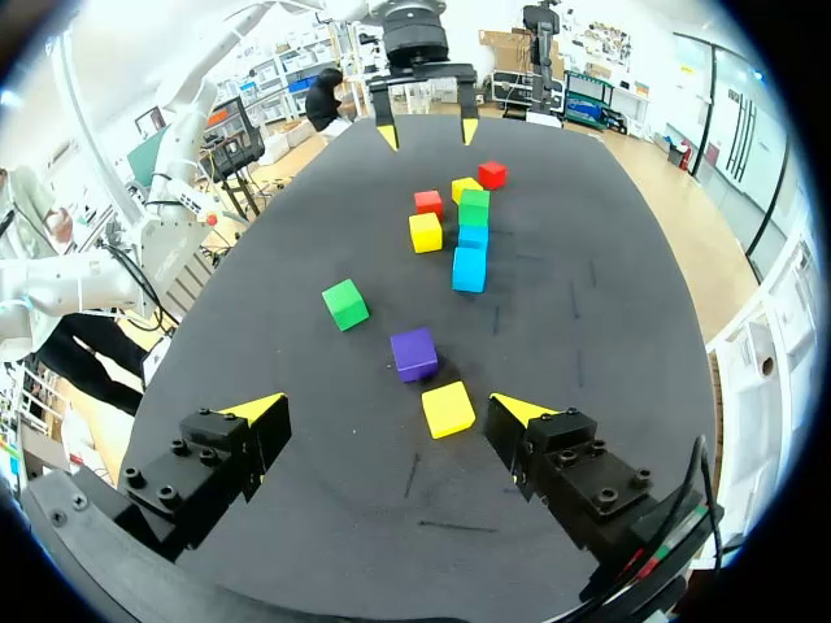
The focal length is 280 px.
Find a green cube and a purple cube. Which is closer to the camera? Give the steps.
Green cube: at (347, 308), depth ≈ 23.5 cm
Purple cube: at (417, 360), depth ≈ 19.7 cm
Depths: 19.7 < 23.5
Answer: purple cube
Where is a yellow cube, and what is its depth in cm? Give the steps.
Location: (448, 409)
Endpoints: (426, 417), (470, 402)
Size in pixels = √((470 − 426)² + (417 − 402)²) = 46 px
Physical size ≈ 3.0 cm
Distance = focal length × physical size / size in pixels = 280 × 3.0 / 46 = 18.3 cm
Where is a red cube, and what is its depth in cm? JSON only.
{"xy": [491, 171], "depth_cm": 34.1}
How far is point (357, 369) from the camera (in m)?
0.230
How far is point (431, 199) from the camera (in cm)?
31.1
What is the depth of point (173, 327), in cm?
80.3
